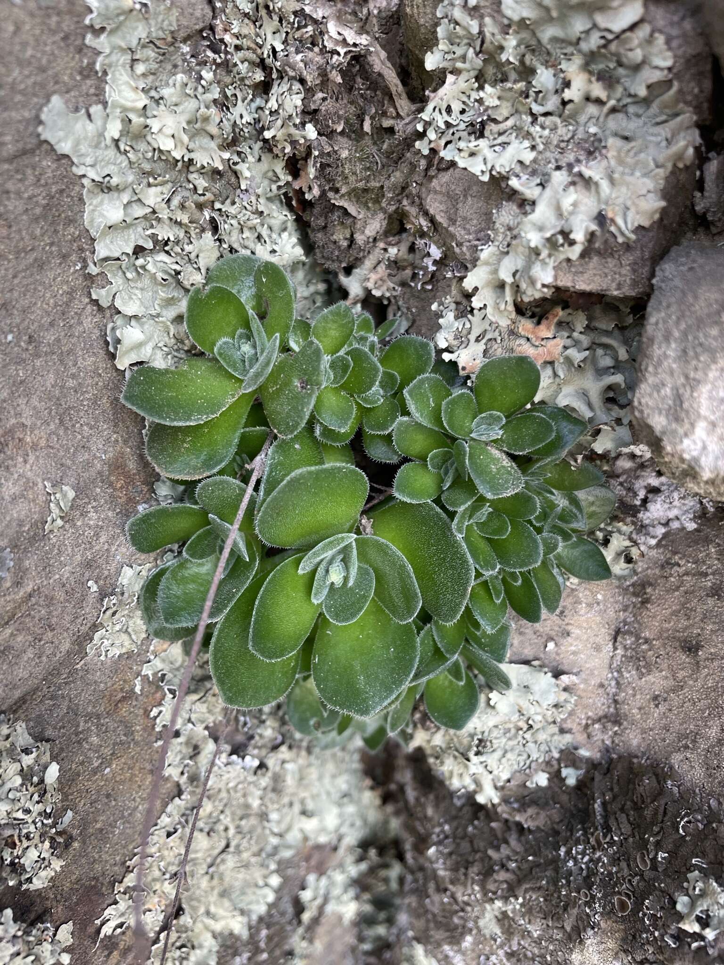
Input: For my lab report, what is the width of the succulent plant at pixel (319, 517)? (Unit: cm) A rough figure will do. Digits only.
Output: 8
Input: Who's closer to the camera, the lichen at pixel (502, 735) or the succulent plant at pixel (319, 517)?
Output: succulent plant
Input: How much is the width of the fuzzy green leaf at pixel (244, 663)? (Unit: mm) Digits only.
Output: 16
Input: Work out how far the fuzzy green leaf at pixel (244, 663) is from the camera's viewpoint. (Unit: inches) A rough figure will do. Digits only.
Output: 6
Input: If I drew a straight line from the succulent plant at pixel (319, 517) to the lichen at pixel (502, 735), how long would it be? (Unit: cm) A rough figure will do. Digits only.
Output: 7
